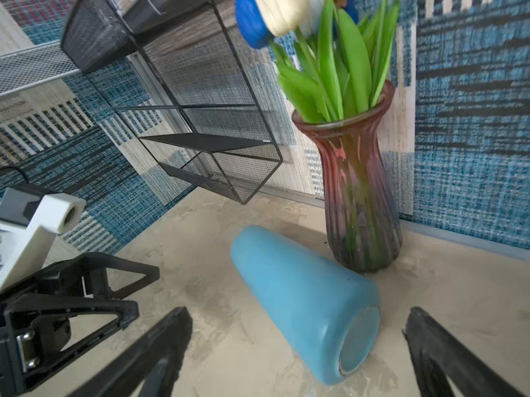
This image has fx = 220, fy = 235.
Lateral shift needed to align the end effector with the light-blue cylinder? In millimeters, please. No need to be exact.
right by 21
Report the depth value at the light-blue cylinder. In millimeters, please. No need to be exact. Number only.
194
